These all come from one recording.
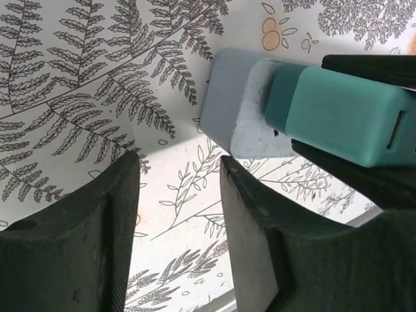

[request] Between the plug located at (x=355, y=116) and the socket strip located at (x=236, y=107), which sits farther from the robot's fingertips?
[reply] The plug.
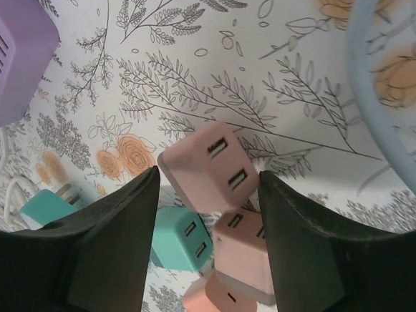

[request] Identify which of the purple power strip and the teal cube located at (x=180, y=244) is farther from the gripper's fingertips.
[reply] The purple power strip.
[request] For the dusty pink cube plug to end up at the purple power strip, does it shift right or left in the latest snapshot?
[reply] Left.
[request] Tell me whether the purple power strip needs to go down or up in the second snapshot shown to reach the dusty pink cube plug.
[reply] Down.
